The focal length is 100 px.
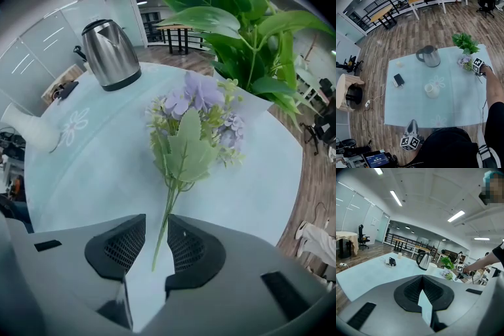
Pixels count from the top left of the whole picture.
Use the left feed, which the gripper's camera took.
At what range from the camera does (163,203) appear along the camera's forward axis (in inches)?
5.78

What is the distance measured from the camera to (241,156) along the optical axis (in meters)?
0.147

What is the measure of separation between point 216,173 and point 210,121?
0.080 meters

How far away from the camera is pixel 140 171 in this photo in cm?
16.4

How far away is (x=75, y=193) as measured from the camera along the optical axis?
163 mm

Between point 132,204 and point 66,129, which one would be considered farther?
point 66,129

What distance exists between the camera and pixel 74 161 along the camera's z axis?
0.612 feet

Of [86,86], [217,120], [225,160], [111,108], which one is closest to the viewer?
[217,120]

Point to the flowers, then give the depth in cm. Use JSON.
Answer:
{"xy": [194, 132], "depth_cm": 9.0}

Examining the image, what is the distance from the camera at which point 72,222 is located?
0.145m

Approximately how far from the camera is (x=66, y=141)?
0.211 metres

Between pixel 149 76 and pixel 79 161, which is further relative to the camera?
pixel 149 76

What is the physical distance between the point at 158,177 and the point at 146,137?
0.263ft

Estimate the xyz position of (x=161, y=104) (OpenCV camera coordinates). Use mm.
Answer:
(-8, -88, 125)

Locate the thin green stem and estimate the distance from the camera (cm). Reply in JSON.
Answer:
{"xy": [164, 224], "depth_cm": 13.5}

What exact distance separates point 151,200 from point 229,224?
0.125m

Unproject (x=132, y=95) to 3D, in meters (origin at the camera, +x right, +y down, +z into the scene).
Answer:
(-0.093, -0.201, 0.225)

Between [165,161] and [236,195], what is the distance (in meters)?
0.121

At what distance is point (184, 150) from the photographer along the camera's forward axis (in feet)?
0.307
